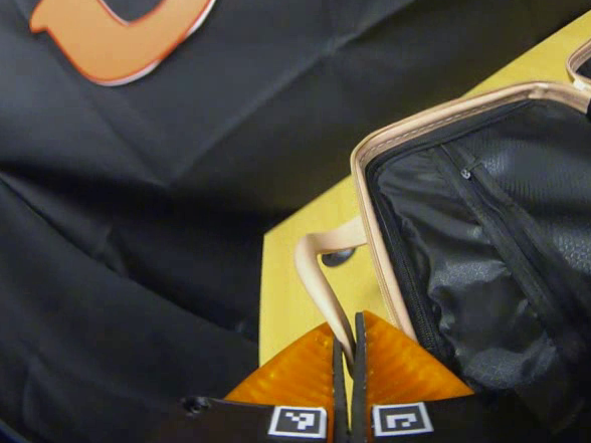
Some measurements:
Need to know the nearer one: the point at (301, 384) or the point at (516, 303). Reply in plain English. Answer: The nearer one is the point at (301, 384).
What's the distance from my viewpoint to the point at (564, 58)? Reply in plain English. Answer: The point at (564, 58) sits about 27.8 cm away.
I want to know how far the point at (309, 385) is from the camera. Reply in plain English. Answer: The camera is 9.3 cm from the point at (309, 385).
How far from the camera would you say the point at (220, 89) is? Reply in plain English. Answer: Depth: 37.3 cm.
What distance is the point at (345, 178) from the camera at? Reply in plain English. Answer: Approximately 46.4 cm.
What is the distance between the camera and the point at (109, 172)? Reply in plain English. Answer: The point at (109, 172) sits about 41.9 cm away.
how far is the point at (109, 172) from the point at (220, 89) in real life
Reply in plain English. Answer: That's roughly 22.0 cm.
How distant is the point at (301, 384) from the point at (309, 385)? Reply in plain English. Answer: Somewhere around 0.3 cm.
